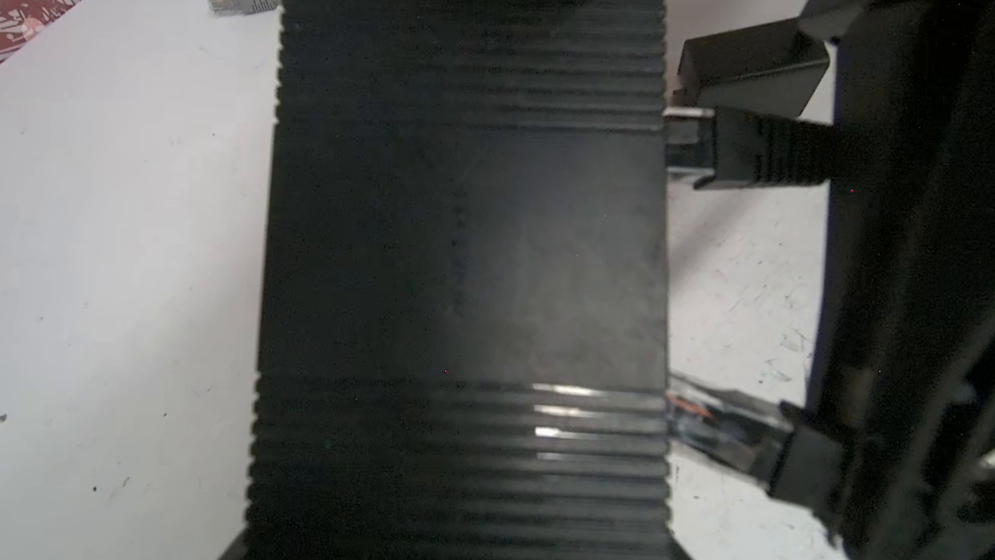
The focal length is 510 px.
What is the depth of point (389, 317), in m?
0.082
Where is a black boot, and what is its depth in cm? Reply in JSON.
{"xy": [809, 459], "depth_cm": 8.1}
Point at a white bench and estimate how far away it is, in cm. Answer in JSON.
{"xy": [3, 359], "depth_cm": 27.7}
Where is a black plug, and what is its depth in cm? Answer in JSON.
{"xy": [742, 145], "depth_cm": 9.1}
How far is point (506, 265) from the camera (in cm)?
8.2
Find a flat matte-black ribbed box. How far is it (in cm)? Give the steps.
Position in the image: (459, 240)
Edge pixels: (263, 270), (667, 275)
Size in pixels = √((667 − 263)² + (275 − 270)²) = 404 px
Physical size ≈ 6.5 cm
Distance = focal length × physical size ÷ size in pixels = 510 × 6.5 ÷ 404 = 8.2 cm
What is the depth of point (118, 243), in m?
0.290
